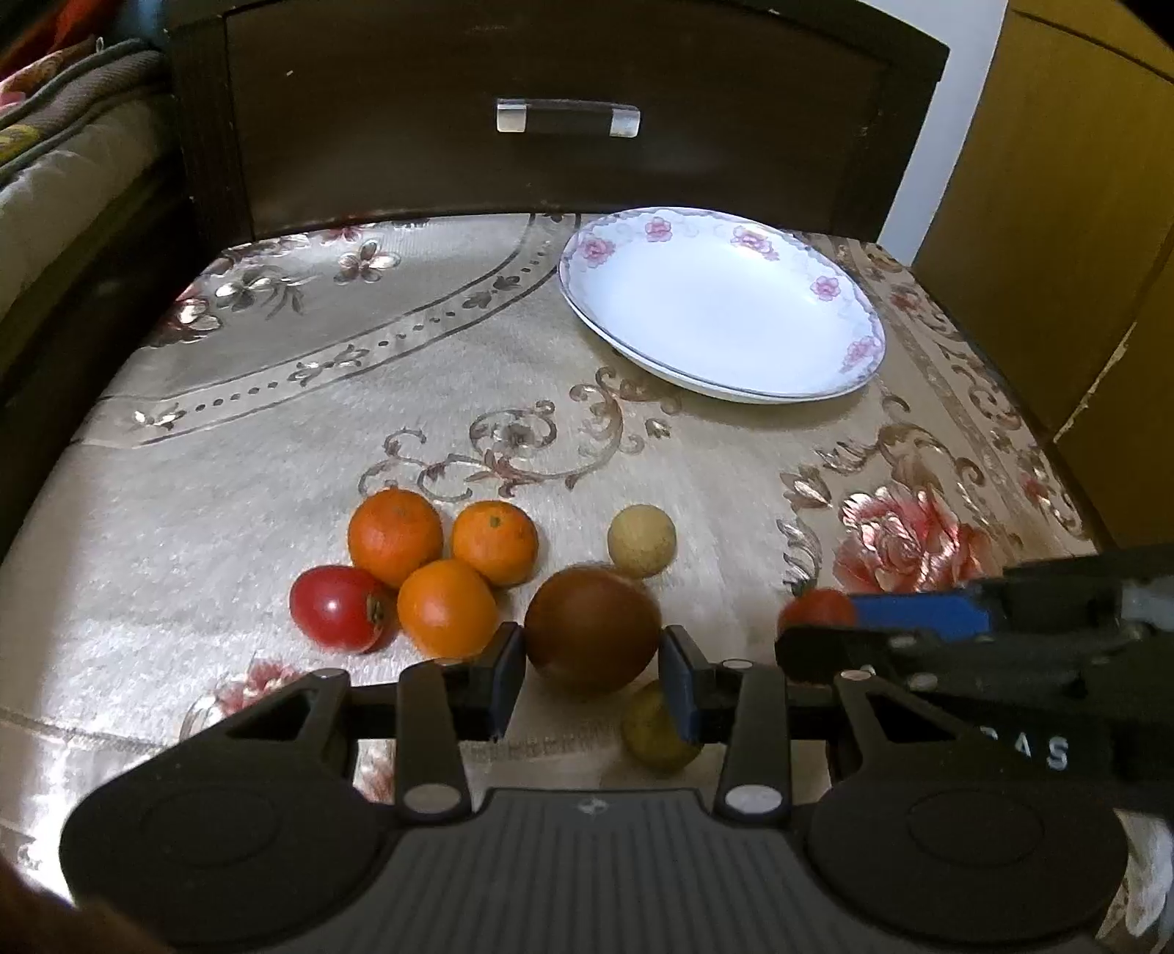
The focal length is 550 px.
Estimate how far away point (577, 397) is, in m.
0.25
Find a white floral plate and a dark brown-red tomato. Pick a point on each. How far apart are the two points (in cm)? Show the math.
White floral plate: at (723, 303), depth ≈ 30.0 cm
Dark brown-red tomato: at (591, 630), depth ≈ 12.9 cm
Gap across the image ≈ 17.0 cm
Depth gap = 30.0 − 12.9 = 17.1 cm
Total distance = √(gap across the image² + depth gap²) = √(17.0² + 17.1²) = 24.1 cm
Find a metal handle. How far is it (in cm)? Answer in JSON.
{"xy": [567, 119], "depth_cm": 27.4}
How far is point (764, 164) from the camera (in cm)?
32.3
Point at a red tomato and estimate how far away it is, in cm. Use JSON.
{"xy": [340, 607], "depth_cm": 15.5}
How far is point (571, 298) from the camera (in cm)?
24.3
